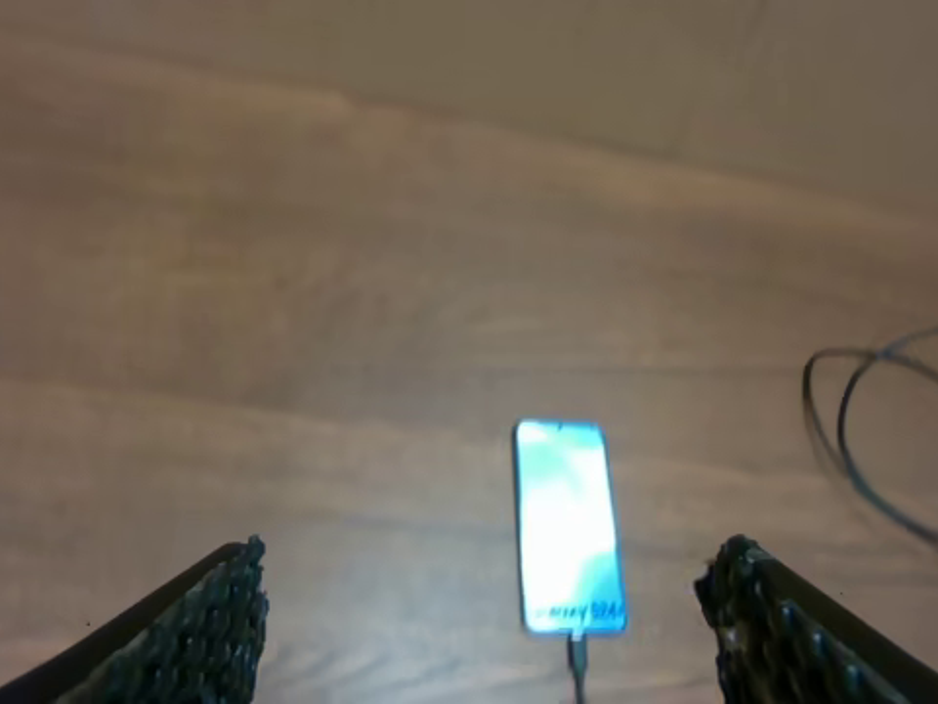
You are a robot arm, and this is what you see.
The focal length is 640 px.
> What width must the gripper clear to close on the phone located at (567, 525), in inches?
About 3.0 in.
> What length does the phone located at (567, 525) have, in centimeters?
About 16.1 cm.
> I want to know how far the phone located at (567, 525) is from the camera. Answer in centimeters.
About 48.2 cm.
